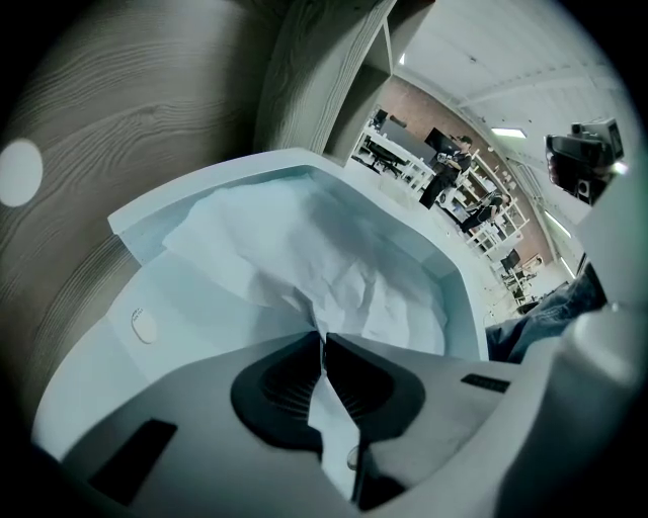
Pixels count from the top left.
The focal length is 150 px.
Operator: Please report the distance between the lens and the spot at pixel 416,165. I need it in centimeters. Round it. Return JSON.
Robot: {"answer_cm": 164}
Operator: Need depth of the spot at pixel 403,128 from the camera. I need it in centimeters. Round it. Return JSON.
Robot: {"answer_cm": 143}
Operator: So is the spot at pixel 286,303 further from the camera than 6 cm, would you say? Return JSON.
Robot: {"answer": true}
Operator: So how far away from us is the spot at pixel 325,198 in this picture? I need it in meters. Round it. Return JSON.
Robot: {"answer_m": 0.17}
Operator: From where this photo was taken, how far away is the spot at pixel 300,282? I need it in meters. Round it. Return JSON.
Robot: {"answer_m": 0.14}
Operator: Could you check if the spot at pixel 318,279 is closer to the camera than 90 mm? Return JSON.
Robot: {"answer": false}
